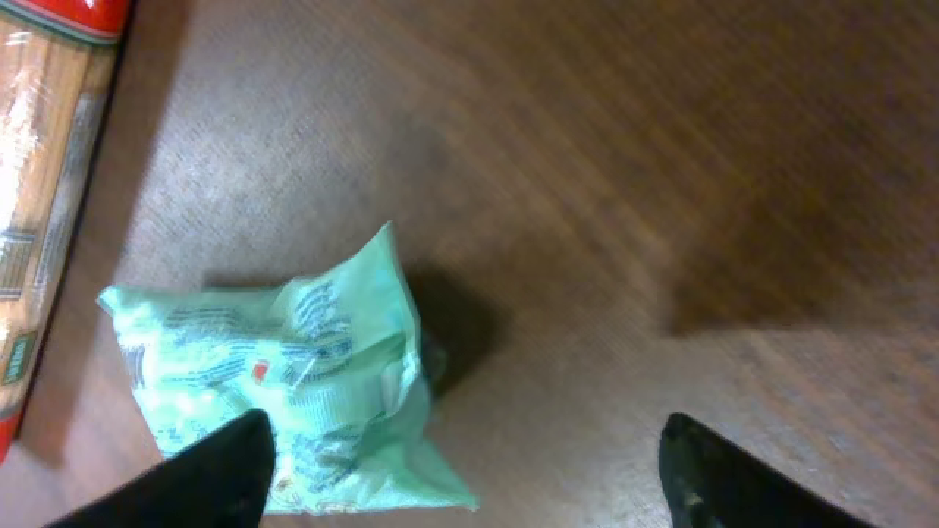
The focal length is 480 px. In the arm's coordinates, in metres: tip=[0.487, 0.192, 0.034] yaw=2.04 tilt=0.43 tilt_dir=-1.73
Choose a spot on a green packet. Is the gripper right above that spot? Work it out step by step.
Green packet: pixel (298, 349)
Spot straight below the gripper: (515, 365)
Gap right in the image ≈ -0.044 m
Gap up in the image ≈ 0.011 m
Image right, in the arm's axes = (cos(yaw), sin(yaw)) = (cos(2.04), sin(2.04)) = (-0.452, 0.892)
Image up, in the arm's axes = (-sin(yaw), cos(yaw)) = (-0.892, -0.452)
Move = gap right * image right + gap up * image up = -0.044 * (-0.452, 0.892) + 0.011 * (-0.892, -0.452) = (0.010, -0.044) m
New position = tip + move = (0.487, 0.192) + (0.010, -0.044) = (0.497, 0.148) m
Distance to move = sqrt(0.010^2 + (-0.044)^2) = 0.045 m
Lined up (within 0.02 m)? 0.045 >= 0.02, so no
